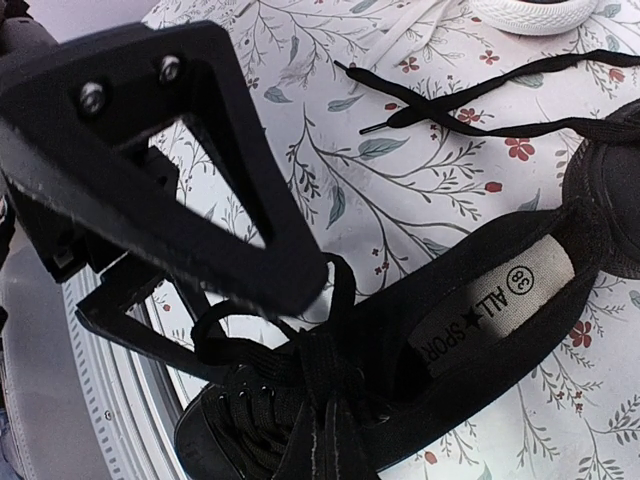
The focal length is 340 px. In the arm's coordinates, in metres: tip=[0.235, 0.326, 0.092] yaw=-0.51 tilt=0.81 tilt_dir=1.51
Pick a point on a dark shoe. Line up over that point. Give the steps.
Dark shoe: pixel (603, 170)
Going straight down, the gripper lands at: (393, 374)
Gap right in the image ≈ 0.110 m
Gap up in the image ≈ 0.076 m
Image right, in the arm's axes = (cos(yaw), sin(yaw)) = (cos(-0.51), sin(-0.51)) = (0.873, -0.488)
Image up, in the arm's axes = (-sin(yaw), cos(yaw)) = (0.488, 0.873)
Move = gap right × image right + gap up × image up = 0.110 × (0.873, -0.488) + 0.076 × (0.488, 0.873) = (0.133, 0.013) m
New position = tip + move = (0.235, 0.326) + (0.133, 0.013) = (0.368, 0.339) m
Distance to move = √(0.133² + 0.013²) = 0.134 m
Lined up before the move (within 0.02 m)? 0.134 ≥ 0.02, so no
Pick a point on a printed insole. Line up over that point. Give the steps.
Printed insole: pixel (487, 309)
Going straight down, the gripper lands at: (393, 374)
Gap right in the image ≈ 0.050 m
Gap up in the image ≈ 0.029 m
Image right, in the arm's axes = (cos(yaw), sin(yaw)) = (cos(-0.51), sin(-0.51)) = (0.873, -0.488)
Image up, in the arm's axes = (-sin(yaw), cos(yaw)) = (0.488, 0.873)
Move = gap right × image right + gap up × image up = 0.050 × (0.873, -0.488) + 0.029 × (0.488, 0.873) = (0.058, 0.001) m
New position = tip + move = (0.235, 0.326) + (0.058, 0.001) = (0.293, 0.327) m
Distance to move = √(0.058² + 0.001²) = 0.058 m
Lined up before the move (within 0.02 m)? 0.058 ≥ 0.02, so no
